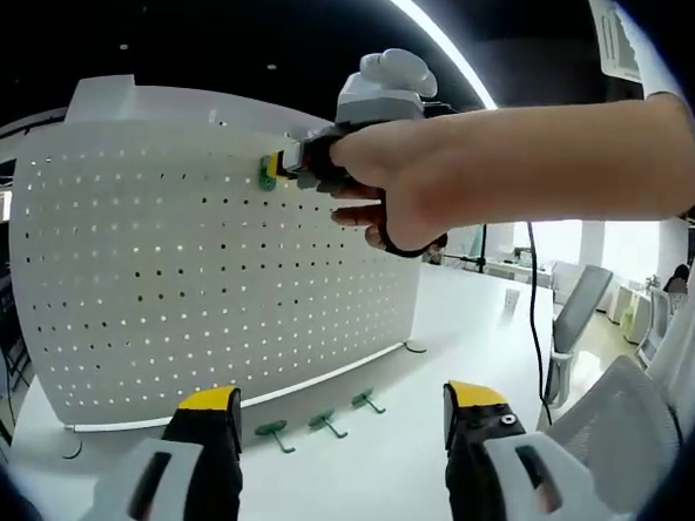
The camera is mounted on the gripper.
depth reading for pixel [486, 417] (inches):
2.7
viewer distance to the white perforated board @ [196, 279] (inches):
9.4
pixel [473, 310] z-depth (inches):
33.8
